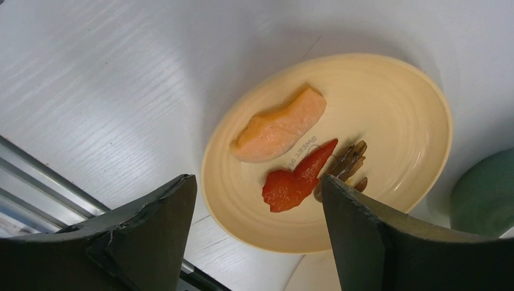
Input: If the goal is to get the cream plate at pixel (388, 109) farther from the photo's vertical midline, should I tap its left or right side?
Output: left
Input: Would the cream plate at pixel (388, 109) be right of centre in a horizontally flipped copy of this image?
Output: no
